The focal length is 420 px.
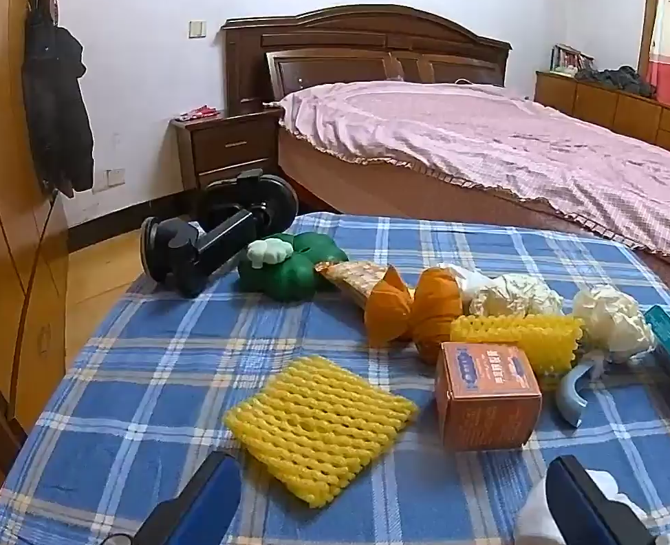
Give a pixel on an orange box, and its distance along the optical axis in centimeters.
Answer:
[487,396], 18.9 centimeters

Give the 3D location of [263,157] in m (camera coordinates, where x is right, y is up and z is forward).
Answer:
(-0.334, 0.533, 1.885)

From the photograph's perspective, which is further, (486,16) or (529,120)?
(486,16)

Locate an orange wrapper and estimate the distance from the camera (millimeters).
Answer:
[415, 307], 271 millimeters

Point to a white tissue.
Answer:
(545, 524)

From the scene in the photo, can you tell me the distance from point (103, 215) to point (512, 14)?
3142mm

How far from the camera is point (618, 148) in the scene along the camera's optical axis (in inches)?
58.85

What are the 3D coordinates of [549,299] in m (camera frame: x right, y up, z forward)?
(0.146, -0.015, 0.262)

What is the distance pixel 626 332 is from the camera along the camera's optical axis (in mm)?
233

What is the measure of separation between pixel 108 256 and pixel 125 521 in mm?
1890

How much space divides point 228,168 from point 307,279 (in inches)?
63.87

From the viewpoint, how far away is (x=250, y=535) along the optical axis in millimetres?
171

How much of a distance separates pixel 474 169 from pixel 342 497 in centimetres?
102.8

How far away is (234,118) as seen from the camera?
1.744m

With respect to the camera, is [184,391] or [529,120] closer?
[184,391]

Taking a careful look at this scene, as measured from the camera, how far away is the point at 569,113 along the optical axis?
293.6cm

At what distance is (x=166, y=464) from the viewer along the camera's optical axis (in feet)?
0.688

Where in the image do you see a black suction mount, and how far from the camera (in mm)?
[215, 234], 372 mm

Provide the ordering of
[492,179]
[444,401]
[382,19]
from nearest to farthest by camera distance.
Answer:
[444,401] < [492,179] < [382,19]

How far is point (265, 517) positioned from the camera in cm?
18.1

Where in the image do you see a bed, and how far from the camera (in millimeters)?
(538, 162), 1017 millimeters

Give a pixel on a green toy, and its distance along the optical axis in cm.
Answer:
[291,269], 34.5 cm

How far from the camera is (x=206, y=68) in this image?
6.217 feet
